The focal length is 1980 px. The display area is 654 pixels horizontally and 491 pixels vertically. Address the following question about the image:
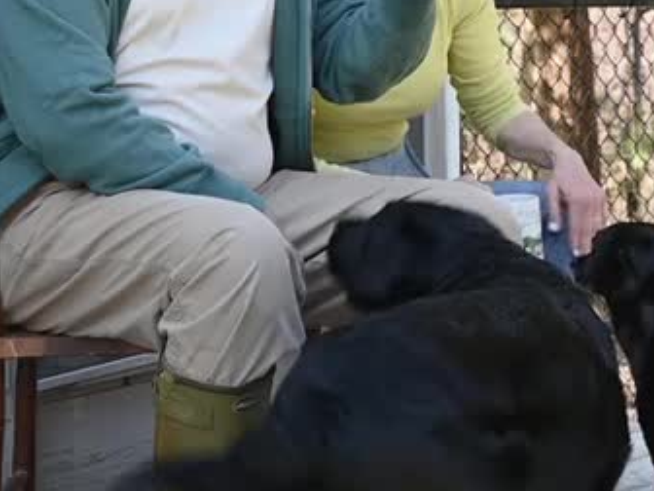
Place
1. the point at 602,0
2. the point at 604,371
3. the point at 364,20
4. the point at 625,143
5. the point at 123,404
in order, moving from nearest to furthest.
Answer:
the point at 604,371, the point at 364,20, the point at 123,404, the point at 602,0, the point at 625,143

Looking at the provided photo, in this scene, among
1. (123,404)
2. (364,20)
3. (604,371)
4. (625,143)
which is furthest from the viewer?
(625,143)

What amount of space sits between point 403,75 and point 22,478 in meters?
0.90

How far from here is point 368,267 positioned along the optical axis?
8.99ft

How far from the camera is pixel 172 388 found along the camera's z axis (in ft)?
8.79

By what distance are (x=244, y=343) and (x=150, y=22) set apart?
1.76 ft

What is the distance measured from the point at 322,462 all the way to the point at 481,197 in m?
0.91

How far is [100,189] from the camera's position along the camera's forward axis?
2.79 metres

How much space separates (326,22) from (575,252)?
0.58 meters

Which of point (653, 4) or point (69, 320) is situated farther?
point (653, 4)

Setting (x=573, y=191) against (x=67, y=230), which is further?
(x=573, y=191)

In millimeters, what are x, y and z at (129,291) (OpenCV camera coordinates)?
(-274, 64, 2760)

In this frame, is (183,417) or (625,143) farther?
(625,143)

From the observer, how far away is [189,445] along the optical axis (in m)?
2.66

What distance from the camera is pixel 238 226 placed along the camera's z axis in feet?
8.79

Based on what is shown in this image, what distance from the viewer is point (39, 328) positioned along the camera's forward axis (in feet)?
9.52

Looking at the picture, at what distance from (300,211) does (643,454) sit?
5.58ft

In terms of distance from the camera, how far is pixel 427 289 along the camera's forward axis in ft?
8.85

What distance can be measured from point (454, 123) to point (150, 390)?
1171mm

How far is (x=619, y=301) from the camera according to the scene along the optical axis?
3.19 meters

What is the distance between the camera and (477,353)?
237 centimetres

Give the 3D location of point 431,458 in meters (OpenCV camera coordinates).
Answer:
(0.12, 0.24, 2.27)

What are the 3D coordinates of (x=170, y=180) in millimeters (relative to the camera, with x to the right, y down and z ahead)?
(-220, -91, 2791)
